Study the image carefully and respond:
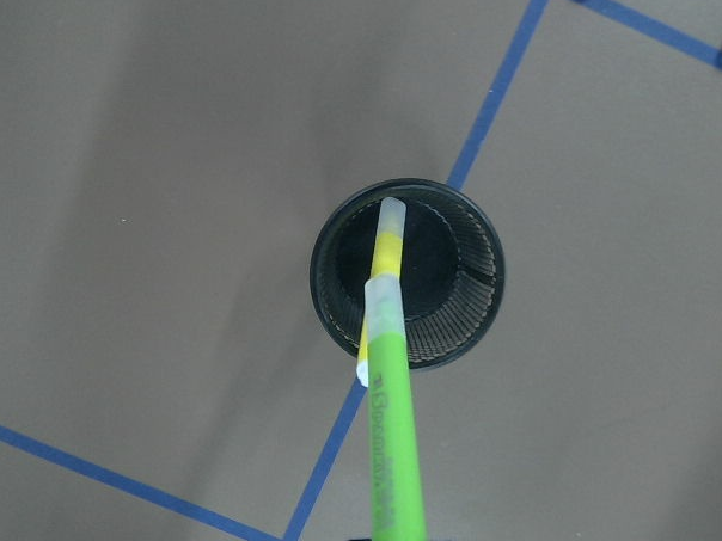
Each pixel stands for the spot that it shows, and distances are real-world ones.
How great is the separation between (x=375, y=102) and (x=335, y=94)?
0.026 meters

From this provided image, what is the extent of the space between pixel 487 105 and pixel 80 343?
0.306 metres

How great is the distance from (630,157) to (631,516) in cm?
24.3

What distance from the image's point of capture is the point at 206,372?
36.9 centimetres

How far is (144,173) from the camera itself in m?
0.356

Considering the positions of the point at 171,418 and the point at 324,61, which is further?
the point at 171,418

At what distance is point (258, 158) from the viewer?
354 mm

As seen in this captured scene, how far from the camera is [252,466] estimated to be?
376 millimetres

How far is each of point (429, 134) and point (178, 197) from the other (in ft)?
0.542

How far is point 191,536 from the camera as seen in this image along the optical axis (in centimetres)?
38.1

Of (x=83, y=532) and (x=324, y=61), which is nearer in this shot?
(x=324, y=61)

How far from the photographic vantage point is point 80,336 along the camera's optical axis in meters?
0.367

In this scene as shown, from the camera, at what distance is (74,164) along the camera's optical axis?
1.167 feet

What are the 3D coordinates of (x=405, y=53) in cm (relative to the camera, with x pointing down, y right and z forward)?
(-13.5, 2.8, 34.6)

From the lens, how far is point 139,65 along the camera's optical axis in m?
0.348

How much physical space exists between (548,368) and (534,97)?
0.575ft

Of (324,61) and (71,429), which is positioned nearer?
(324,61)

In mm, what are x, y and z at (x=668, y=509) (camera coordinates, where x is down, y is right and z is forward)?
(164, 212, 378)

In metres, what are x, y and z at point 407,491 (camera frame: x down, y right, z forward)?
(0.064, 0.013, 0.161)

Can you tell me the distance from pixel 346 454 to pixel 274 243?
0.151 m

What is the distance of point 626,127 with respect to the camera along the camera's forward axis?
0.350m
